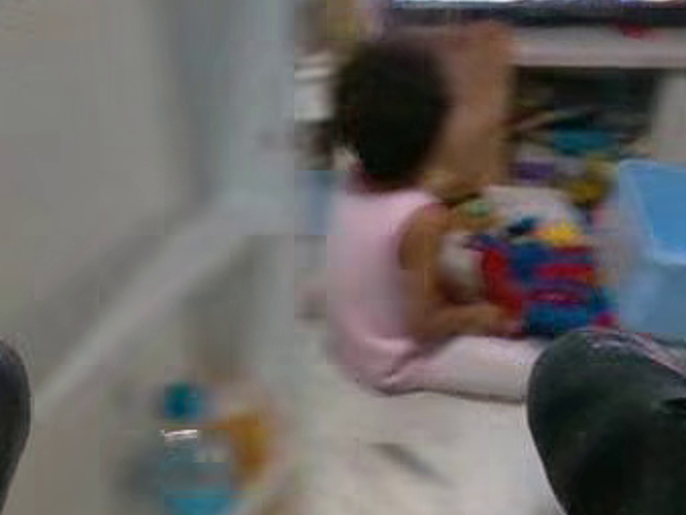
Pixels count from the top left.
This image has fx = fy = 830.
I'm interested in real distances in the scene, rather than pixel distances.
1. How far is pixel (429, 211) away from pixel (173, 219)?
72.1 cm.
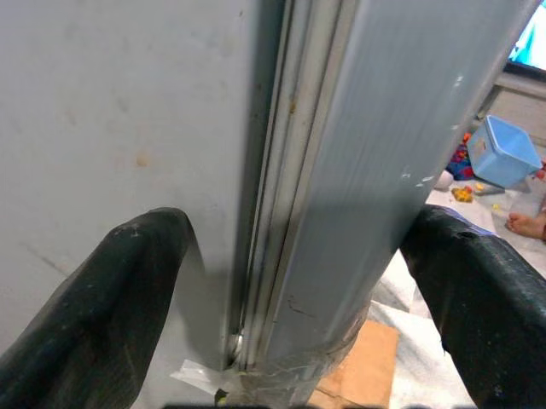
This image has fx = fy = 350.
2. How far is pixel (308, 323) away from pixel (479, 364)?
5.5 cm.
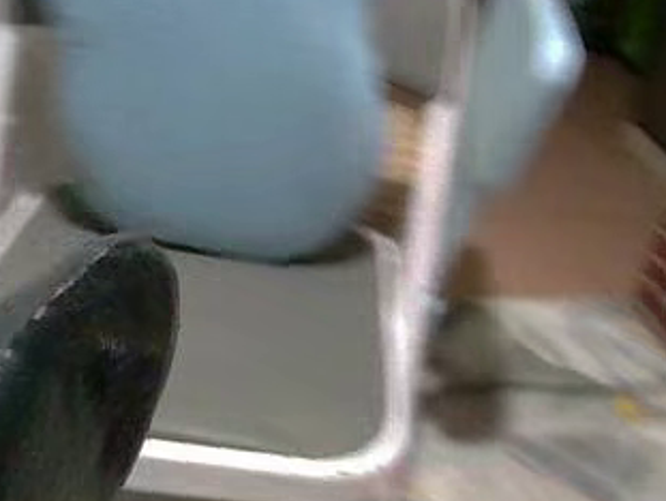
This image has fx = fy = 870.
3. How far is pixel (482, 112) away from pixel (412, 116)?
13.2 cm.
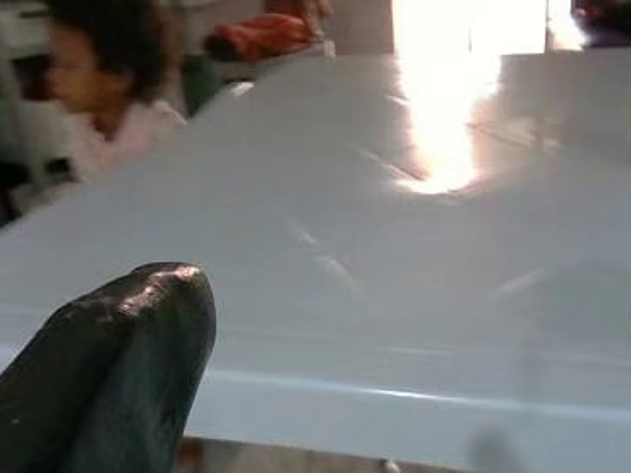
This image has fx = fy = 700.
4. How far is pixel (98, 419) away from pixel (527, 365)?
25.5 cm.
